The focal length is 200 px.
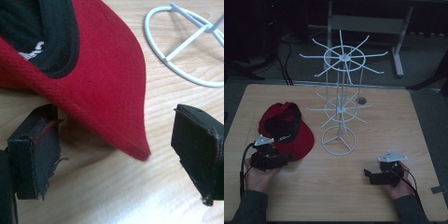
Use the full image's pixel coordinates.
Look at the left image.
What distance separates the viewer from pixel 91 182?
0.469ft

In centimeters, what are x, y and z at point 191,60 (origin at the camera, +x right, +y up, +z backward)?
(9.6, 6.3, -25.2)

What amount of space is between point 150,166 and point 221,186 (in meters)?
0.091

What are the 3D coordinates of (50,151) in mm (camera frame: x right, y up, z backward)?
(-26, -16, -82)

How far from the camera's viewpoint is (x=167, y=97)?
0.685 ft

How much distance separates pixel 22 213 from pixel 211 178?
106 millimetres

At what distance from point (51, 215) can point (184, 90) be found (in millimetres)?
175

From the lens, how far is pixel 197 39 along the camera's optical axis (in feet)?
0.913

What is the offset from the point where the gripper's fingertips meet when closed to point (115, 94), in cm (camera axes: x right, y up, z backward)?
(0.0, 1.6, -5.8)

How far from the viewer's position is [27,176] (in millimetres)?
68

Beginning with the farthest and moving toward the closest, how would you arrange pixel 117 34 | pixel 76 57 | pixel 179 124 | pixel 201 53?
pixel 201 53 → pixel 117 34 → pixel 76 57 → pixel 179 124

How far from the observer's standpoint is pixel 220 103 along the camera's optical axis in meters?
0.233

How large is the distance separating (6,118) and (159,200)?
0.128 meters

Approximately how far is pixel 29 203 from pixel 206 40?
289 mm

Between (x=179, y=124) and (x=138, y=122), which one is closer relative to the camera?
(x=179, y=124)

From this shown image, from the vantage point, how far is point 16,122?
0.143 m

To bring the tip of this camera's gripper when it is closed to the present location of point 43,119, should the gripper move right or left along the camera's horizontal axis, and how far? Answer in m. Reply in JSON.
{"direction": "left", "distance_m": 0.030}

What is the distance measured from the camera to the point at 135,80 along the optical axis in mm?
196

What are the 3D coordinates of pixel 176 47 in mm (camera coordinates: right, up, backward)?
(80, 80, -257)

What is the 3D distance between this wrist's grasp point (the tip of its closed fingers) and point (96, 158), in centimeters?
5.4

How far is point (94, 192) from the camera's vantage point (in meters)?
0.140

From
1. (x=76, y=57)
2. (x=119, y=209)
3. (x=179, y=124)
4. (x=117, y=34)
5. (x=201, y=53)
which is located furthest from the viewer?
(x=201, y=53)

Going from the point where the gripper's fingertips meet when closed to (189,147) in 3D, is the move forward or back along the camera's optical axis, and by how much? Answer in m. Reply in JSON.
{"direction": "back", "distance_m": 0.023}

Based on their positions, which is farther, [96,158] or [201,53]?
[201,53]

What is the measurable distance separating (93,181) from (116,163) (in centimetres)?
2.3

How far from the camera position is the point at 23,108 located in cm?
15.0

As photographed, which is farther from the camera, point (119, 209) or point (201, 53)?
point (201, 53)
